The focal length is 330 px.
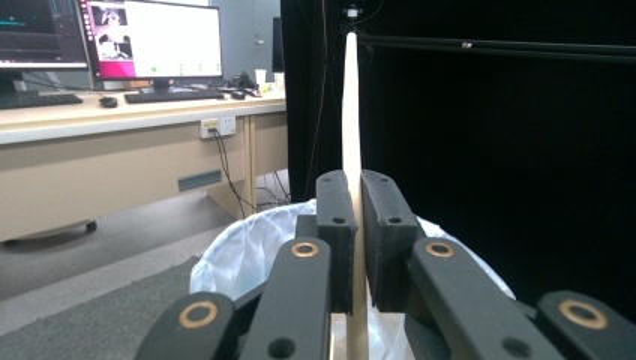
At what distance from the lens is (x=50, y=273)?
146.1 cm

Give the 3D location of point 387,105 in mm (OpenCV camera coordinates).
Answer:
(286, -309, 1348)

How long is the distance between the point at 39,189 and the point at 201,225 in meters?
0.837

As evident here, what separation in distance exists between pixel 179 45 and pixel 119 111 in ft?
1.804

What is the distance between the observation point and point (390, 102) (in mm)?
1332

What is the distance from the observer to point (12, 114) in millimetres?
1145

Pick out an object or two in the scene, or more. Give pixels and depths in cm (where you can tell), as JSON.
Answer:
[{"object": "liner", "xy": [248, 254], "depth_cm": 31.1}, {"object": "stick", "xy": [351, 113]}]

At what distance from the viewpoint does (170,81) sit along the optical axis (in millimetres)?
1704

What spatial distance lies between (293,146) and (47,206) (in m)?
0.991

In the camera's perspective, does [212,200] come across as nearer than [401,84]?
No

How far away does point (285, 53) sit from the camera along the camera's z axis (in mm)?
1362

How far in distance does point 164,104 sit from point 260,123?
451 millimetres

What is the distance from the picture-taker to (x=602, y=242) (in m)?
0.896

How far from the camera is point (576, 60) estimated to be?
2.776 feet

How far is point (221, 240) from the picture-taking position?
28.2 cm

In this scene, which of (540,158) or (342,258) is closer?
(342,258)

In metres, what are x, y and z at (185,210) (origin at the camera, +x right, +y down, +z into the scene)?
(-0.840, 0.192, 2.048)

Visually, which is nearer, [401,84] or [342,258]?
[342,258]
